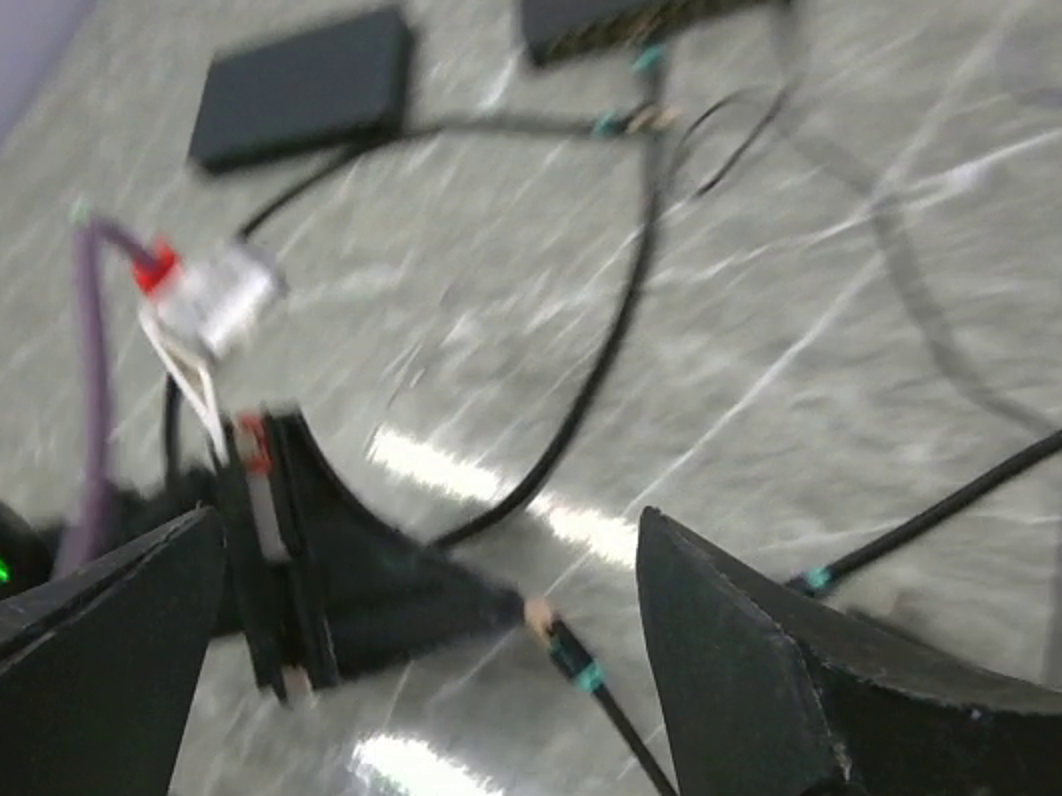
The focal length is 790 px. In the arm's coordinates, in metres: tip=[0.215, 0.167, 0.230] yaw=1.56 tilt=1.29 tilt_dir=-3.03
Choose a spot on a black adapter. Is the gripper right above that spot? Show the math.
Black adapter: at (329, 85)
Going straight down, the gripper lands at: (652, 658)
Offset right in the picture ≈ -0.169 m
Offset up in the picture ≈ 0.369 m
Picture right, in the arm's axes = (cos(yaw), sin(yaw)) = (cos(1.56), sin(1.56)) = (0.011, 1.000)
Picture up, in the arm's axes = (-sin(yaw), cos(yaw)) = (-1.000, 0.011)
Move = offset right × picture right + offset up × picture up = -0.169 × (0.011, 1.000) + 0.369 × (-1.000, 0.011) = (-0.371, -0.165) m
Target = tip + move = (0.215, 0.167) + (-0.371, -0.165) = (-0.156, 0.002) m
Distance to move = √((-0.371)² + (-0.165)²) = 0.406 m
Lined up (within 0.02 m)? 0.406 ≥ 0.02, so no
